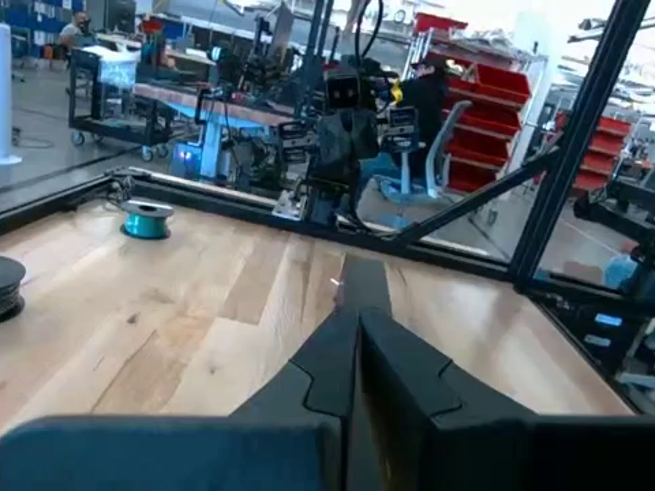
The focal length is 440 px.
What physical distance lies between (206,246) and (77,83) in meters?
3.688

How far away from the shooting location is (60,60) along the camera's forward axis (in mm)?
3790

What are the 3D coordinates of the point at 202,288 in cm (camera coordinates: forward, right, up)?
(48.3, -13.7, -4.7)

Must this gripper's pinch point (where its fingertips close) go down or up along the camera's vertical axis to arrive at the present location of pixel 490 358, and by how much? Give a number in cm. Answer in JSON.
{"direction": "down", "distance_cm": 10.2}

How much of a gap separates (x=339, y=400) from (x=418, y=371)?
0.016m

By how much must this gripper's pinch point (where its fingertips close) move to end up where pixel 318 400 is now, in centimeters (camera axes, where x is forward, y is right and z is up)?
(-4.8, -0.9, -0.2)

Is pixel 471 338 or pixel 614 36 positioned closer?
pixel 471 338

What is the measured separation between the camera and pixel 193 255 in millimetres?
555

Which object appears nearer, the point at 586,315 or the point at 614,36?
the point at 614,36

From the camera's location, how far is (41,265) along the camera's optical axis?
0.455 metres

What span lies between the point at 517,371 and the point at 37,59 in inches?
182.48

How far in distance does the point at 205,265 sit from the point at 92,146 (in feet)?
11.825

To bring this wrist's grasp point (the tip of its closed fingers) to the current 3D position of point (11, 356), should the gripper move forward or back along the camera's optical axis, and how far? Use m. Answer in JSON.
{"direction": "forward", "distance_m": 0.215}

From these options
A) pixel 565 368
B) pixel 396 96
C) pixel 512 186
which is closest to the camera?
pixel 565 368

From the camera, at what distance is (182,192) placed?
739 mm

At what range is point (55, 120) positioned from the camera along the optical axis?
12.801ft

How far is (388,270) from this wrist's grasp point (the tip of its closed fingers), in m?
0.552

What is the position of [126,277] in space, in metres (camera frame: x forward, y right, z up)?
(0.469, -0.216, -0.034)

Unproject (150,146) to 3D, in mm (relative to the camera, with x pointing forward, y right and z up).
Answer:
(3330, -1344, 753)

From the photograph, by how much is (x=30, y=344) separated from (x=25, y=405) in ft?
0.231

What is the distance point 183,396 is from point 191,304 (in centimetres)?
13.5

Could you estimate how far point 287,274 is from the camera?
0.565m

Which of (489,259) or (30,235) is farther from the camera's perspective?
(489,259)

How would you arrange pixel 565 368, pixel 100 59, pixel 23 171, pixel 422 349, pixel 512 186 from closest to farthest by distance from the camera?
pixel 422 349 < pixel 565 368 < pixel 512 186 < pixel 23 171 < pixel 100 59

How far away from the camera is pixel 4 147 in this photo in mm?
3119

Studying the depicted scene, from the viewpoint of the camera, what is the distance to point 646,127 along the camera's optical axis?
124.31 inches

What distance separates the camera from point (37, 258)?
0.465 m
